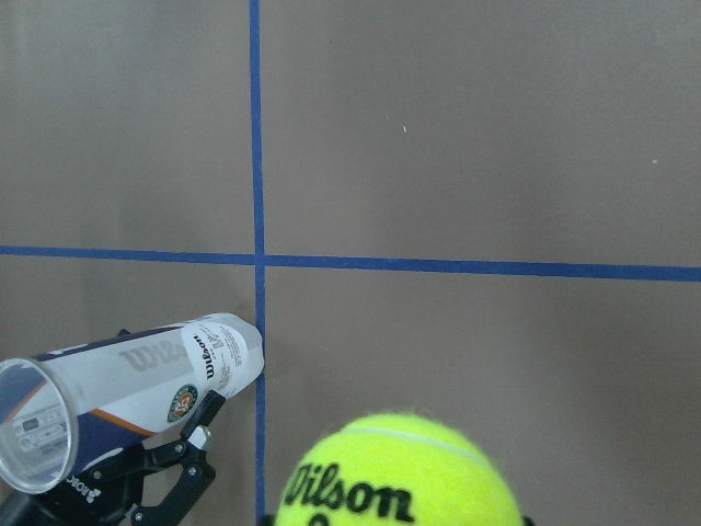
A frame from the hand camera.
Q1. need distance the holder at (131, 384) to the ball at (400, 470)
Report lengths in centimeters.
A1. Just about 26.8 cm.

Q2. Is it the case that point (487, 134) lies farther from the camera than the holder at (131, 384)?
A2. Yes

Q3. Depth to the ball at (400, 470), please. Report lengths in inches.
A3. It's 4.7 in away.

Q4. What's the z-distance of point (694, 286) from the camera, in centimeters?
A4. Depth: 34.8 cm.

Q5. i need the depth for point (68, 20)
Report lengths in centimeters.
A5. About 54.4 cm.

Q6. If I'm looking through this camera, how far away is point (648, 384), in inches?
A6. 14.3 in from the camera.

